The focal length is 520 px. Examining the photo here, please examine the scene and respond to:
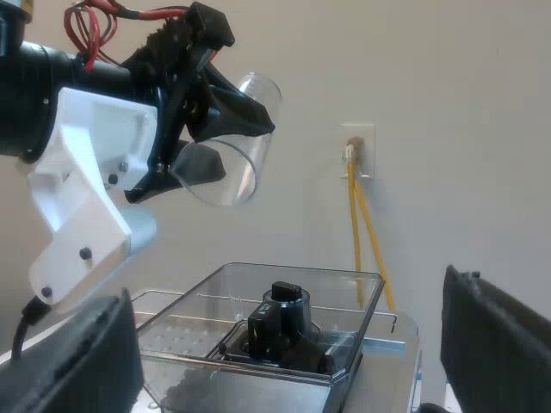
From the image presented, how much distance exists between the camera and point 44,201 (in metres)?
0.259

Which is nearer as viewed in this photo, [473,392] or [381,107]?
[473,392]

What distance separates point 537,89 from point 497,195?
0.663ft

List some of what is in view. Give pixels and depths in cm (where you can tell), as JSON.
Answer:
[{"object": "socket", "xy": [357, 142], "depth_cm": 106.7}, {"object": "measuring glass", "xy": [237, 142]}]

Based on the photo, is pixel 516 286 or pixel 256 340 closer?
pixel 256 340

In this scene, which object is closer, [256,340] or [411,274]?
[256,340]

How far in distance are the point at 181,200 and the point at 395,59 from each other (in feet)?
1.881

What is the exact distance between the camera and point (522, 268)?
1023mm

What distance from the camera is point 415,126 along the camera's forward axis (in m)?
1.027

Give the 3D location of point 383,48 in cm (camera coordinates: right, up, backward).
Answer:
(19.2, 32.0, -101.1)

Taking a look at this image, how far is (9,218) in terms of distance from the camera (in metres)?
1.388

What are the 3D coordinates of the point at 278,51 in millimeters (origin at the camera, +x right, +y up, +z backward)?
(-9, 336, -1077)

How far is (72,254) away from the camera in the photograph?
0.253 m

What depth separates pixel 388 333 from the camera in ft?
1.418

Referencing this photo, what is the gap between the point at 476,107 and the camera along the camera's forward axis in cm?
98.5

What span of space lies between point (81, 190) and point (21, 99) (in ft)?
0.160

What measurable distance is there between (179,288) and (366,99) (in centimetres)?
65.2

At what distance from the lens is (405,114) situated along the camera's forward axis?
1028 mm
